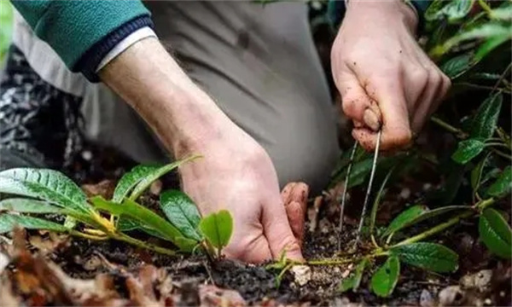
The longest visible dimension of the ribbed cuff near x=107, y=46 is 0.3 ft.
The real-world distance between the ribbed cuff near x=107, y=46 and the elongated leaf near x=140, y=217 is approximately 0.9 ft.
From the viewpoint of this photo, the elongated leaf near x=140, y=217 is 4.3 ft away.
